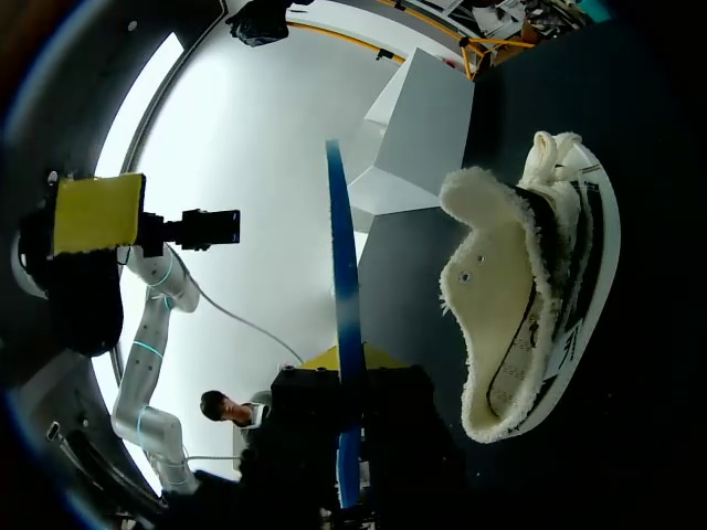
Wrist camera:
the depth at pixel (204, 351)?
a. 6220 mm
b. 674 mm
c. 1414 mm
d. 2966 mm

c. 1414 mm

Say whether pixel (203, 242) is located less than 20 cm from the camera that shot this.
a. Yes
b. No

a. Yes

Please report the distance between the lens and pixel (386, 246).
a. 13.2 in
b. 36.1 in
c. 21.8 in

c. 21.8 in

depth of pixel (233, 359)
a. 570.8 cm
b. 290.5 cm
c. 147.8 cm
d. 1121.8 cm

c. 147.8 cm

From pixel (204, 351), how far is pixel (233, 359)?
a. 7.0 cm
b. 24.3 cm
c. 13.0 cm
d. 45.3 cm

b. 24.3 cm

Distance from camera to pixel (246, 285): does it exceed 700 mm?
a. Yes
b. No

a. Yes

